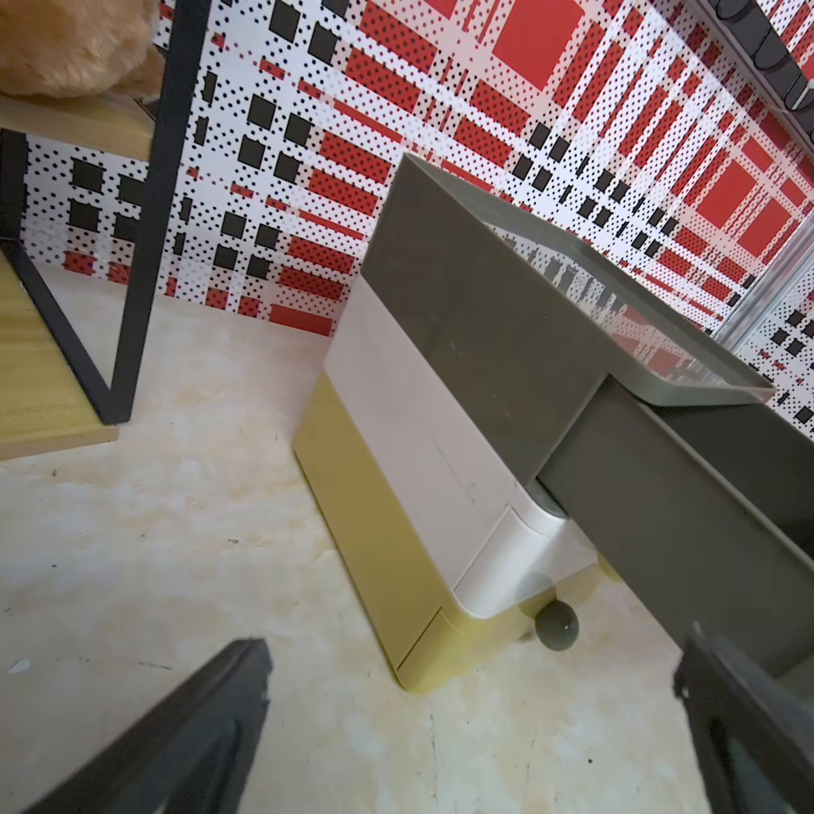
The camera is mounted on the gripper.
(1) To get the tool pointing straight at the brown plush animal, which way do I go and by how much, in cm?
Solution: 13.6 cm to the left, 11.6 cm up.
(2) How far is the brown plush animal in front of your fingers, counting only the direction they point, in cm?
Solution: 10.9 cm.
